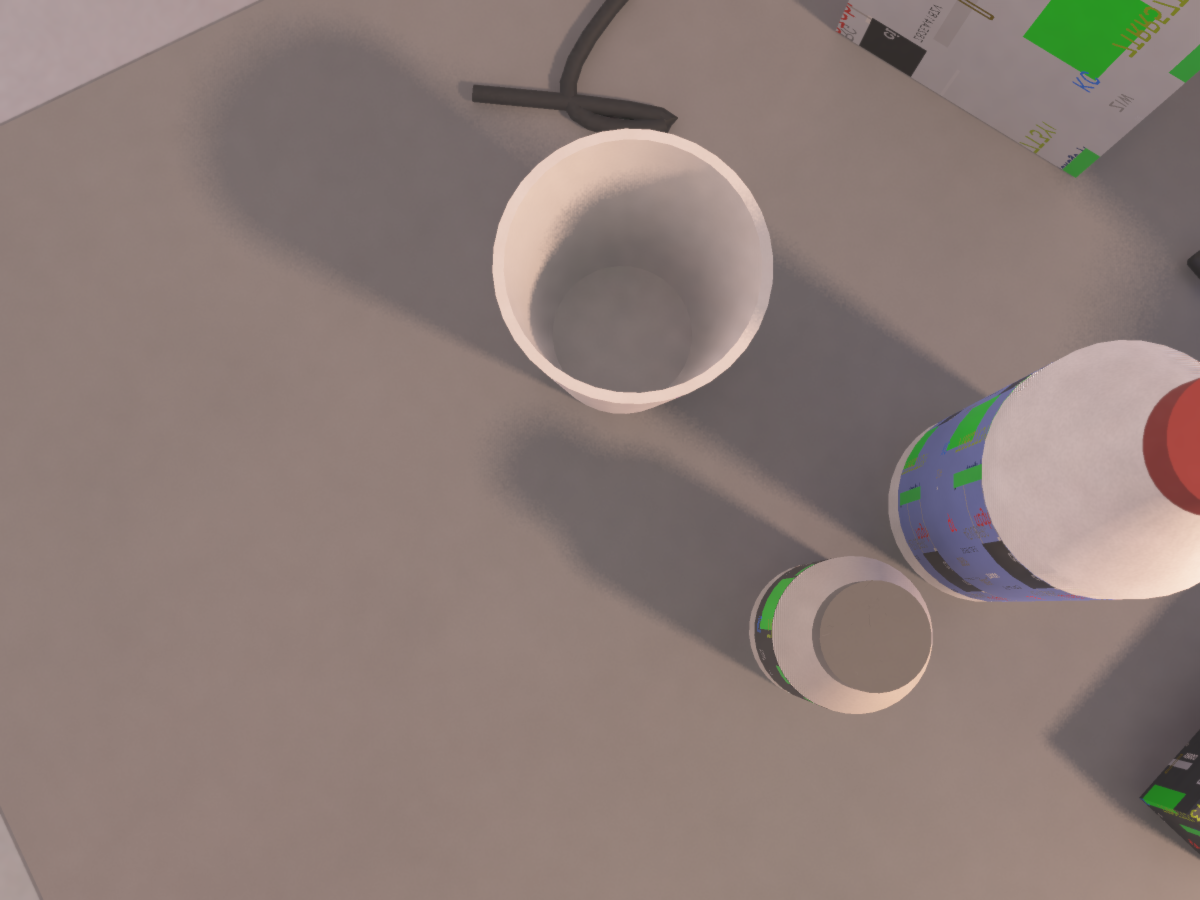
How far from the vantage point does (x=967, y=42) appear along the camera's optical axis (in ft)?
1.508

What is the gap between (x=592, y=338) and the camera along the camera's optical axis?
48.9 cm

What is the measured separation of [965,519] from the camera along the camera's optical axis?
1.299 ft

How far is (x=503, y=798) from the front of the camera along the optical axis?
475 mm

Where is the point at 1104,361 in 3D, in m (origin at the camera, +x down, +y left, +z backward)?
(-0.021, -0.121, -0.348)

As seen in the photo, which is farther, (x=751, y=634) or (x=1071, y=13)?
(x=751, y=634)

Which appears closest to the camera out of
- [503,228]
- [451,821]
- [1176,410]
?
[1176,410]

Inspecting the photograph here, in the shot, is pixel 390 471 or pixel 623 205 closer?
pixel 623 205

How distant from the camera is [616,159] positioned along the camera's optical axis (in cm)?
40.6

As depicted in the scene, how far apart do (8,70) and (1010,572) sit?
1.117 metres

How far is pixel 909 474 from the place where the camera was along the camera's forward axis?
0.461 m

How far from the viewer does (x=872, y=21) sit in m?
0.483

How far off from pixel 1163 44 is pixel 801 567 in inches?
7.16

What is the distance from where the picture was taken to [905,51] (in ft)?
1.604

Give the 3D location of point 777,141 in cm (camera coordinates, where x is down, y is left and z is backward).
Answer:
(-10.7, -6.1, -50.1)

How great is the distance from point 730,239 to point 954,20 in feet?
0.360

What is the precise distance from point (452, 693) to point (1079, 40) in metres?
0.281

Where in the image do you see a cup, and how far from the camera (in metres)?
(632, 268), 0.491 metres
